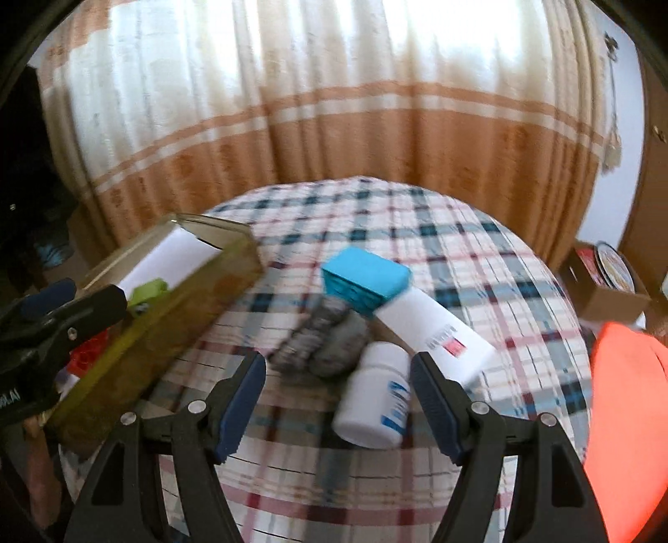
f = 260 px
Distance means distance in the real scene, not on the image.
<question>Measure how far point (396, 363) and point (356, 176) are from each other. Tell me briefly.</question>
<answer>About 52.7 cm.</answer>
<question>Is point (385, 82) in excess of 21 cm from the lens? Return a boolean.</question>
<answer>True</answer>
<question>Depth of point (356, 176) from the viewer? Tell me briefly.</question>
<answer>Roughly 56.4 cm.</answer>
<question>Would you say point (491, 267) or point (387, 71) is farther from the camera? Tell me briefly.</question>
<answer>It's point (387, 71).</answer>
